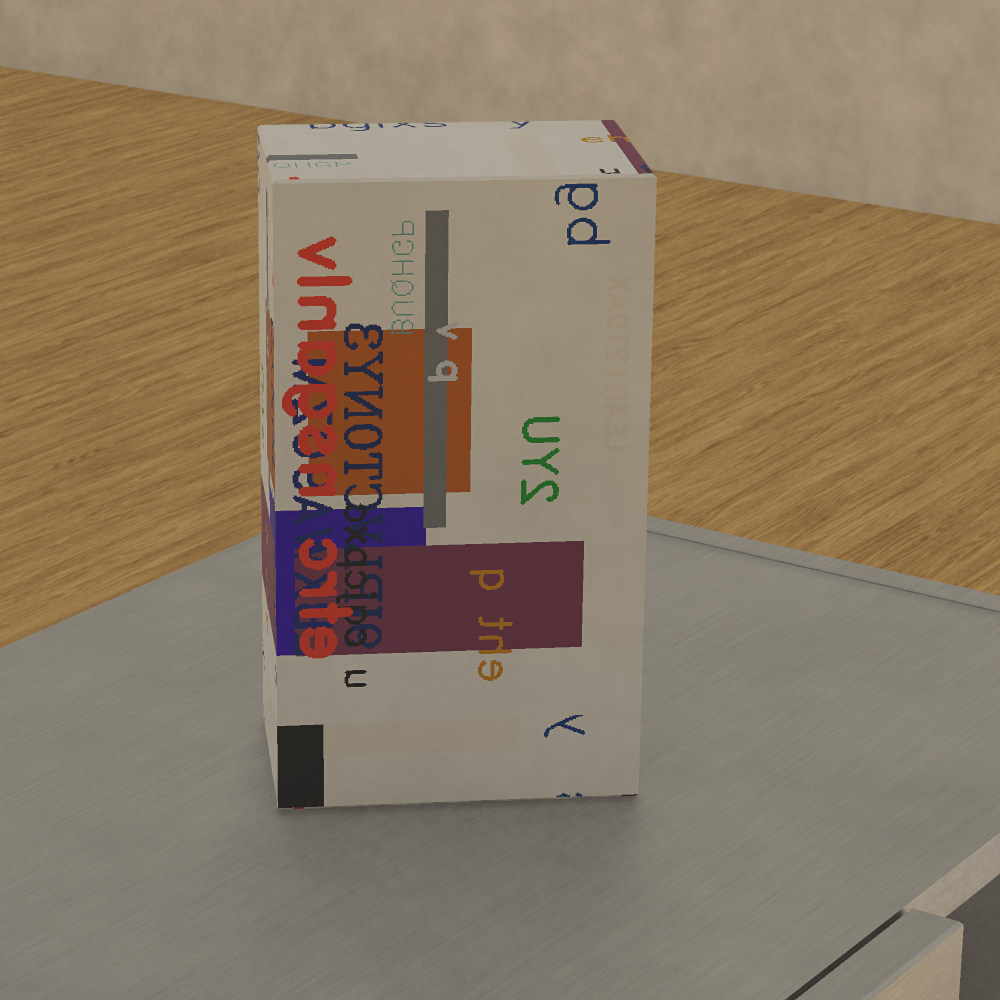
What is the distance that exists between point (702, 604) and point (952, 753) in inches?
4.91

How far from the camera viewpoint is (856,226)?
13.222 ft

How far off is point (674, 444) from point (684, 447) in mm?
13

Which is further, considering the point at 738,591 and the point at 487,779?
the point at 738,591

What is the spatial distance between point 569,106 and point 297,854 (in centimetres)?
358.3

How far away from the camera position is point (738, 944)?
2.533 ft

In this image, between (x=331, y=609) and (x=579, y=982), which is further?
(x=331, y=609)

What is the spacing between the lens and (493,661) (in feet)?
2.735

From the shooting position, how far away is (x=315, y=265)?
0.795 m

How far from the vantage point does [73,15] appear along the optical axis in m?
4.765

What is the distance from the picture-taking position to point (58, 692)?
0.912 metres

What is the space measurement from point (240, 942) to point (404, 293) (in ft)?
0.522

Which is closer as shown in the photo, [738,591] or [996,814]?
[996,814]

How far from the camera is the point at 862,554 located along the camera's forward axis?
2.918 m

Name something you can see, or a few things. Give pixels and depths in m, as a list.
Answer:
- box (453,459): 0.815 m

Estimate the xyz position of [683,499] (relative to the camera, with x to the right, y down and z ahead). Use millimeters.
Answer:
(168, 0, 3053)

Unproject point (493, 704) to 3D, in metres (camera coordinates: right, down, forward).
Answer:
(-0.002, 0.051, 0.837)

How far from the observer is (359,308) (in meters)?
0.799
